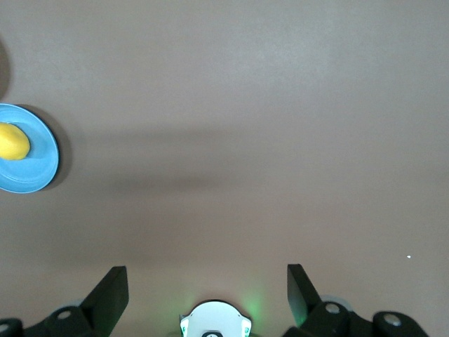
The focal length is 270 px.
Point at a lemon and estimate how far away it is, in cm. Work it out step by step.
Location: (12, 141)
Opposite edges: (15, 126), (15, 159)
Apparent size = 159 - 126 = 33 px
Actual size ≈ 7.0 cm
Distance = focal length * actual size / apparent size = 270 * 7.0 / 33 = 57.3 cm
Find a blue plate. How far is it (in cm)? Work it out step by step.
Location: (35, 168)
Opposite edges: (29, 111), (29, 192)
Apparent size = 192 - 111 = 81 px
Actual size ≈ 18.3 cm
Distance = focal length * actual size / apparent size = 270 * 18.3 / 81 = 61.0 cm
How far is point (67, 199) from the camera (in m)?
0.643
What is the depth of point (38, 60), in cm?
55.2
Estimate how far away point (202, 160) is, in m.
0.602
